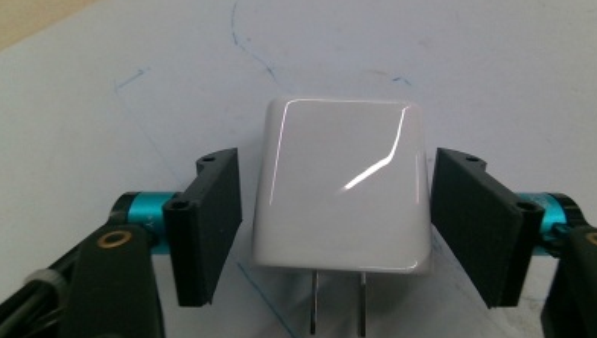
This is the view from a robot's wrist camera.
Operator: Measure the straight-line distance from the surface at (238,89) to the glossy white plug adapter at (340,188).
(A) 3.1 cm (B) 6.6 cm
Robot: (B) 6.6 cm
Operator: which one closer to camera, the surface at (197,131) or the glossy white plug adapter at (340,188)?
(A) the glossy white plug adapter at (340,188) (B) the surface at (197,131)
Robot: (A) the glossy white plug adapter at (340,188)
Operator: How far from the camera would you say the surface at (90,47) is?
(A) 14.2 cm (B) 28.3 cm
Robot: (A) 14.2 cm
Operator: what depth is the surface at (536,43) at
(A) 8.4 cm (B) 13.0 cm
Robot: (B) 13.0 cm
